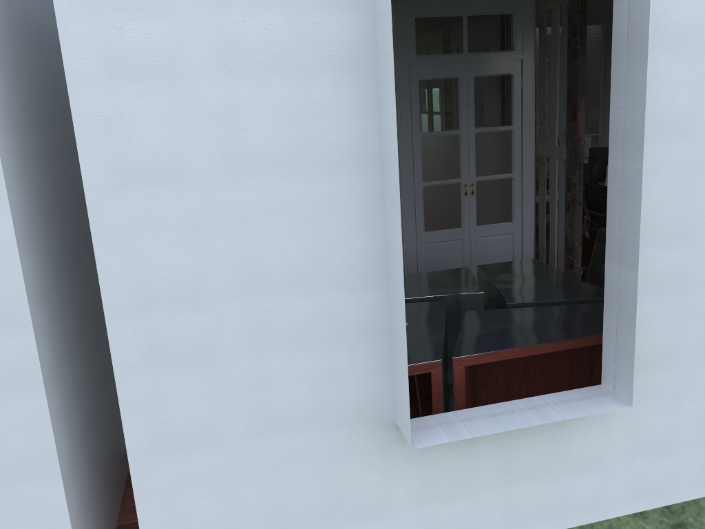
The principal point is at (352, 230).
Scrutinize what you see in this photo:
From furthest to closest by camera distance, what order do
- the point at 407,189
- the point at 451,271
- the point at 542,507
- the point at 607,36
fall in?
1. the point at 607,36
2. the point at 407,189
3. the point at 451,271
4. the point at 542,507

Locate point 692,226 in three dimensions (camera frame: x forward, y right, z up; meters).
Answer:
(2.62, 1.46, 0.02)

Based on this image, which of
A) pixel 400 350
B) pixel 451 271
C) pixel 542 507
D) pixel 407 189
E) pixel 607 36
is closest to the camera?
pixel 400 350

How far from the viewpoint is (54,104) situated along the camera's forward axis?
2720 millimetres

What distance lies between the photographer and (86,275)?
297 cm

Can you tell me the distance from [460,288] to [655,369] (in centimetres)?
155

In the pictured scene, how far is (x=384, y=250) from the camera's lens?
2.33 metres

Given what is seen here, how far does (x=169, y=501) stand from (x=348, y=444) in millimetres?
723

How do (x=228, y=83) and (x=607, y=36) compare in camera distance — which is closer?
(x=228, y=83)

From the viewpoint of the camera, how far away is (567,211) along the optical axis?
557 centimetres

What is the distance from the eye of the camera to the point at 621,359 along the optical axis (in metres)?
2.53

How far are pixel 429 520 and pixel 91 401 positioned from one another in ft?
5.28

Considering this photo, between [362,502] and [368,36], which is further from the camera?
[362,502]

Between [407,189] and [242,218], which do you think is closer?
[242,218]

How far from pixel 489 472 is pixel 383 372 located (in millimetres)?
708

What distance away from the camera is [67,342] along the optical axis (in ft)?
8.21

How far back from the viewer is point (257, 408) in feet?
7.71

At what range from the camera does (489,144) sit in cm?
544

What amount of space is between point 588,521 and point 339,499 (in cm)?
122

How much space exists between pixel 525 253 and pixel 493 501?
10.9 feet

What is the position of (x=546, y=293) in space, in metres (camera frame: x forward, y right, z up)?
(3.94, 1.26, -0.41)

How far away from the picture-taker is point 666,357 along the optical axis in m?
2.74

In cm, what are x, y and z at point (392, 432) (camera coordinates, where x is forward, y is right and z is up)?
(251, 16, -83)
